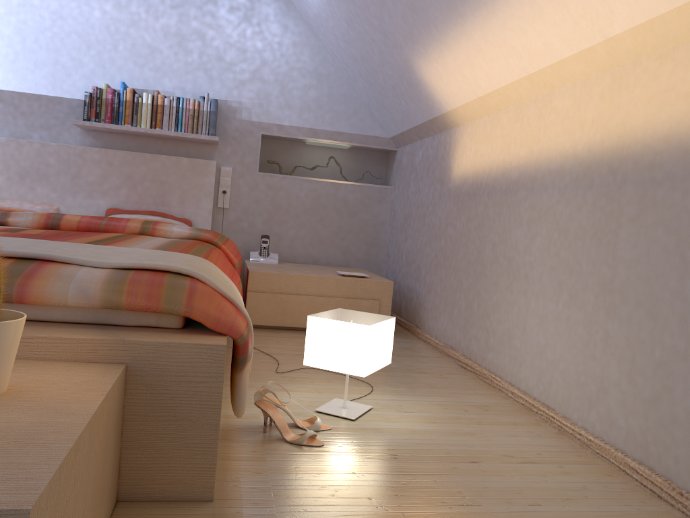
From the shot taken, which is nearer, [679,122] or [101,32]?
[679,122]

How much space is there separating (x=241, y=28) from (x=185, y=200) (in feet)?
4.17

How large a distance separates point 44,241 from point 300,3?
291 centimetres

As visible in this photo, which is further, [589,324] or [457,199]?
[457,199]

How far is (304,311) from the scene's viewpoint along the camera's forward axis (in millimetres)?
3463

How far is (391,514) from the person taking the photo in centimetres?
136

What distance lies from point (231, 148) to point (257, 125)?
0.25 meters

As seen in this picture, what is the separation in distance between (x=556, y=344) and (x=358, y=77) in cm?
261

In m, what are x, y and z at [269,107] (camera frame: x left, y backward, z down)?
(0.54, -4.27, -1.08)

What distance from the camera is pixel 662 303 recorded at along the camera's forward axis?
1670 mm

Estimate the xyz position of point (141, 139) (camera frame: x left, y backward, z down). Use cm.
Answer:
(140, -412, -82)

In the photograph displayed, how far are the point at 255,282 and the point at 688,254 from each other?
7.60 ft

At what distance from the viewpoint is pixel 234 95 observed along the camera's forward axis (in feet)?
13.8

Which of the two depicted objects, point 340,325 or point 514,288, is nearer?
point 340,325

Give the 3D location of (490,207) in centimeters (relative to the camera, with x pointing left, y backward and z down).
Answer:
(-69, -281, -24)

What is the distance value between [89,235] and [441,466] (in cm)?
173

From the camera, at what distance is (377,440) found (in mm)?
1828

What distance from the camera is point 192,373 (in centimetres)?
131

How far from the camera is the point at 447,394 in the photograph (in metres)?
2.42

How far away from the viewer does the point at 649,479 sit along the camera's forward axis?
1.64 m

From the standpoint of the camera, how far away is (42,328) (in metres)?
1.32

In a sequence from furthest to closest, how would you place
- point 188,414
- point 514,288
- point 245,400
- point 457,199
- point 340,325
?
point 457,199 → point 514,288 → point 340,325 → point 245,400 → point 188,414

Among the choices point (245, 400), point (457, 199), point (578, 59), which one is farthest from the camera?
point (457, 199)
